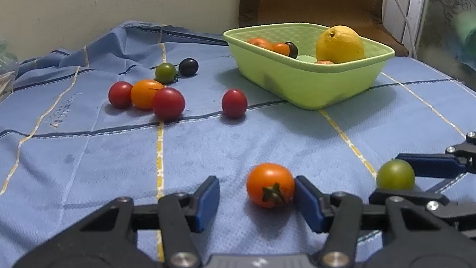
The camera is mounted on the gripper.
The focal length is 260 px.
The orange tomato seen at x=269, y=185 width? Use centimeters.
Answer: Somewhere near 2.7 centimeters.
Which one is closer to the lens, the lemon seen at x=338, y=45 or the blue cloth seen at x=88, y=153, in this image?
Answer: That's the blue cloth.
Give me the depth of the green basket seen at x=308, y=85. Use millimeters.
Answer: Maybe 227 millimeters.
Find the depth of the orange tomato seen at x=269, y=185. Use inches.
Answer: It's 5.4 inches away.
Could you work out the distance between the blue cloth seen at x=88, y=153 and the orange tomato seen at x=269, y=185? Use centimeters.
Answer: My estimate is 15.2 centimeters.
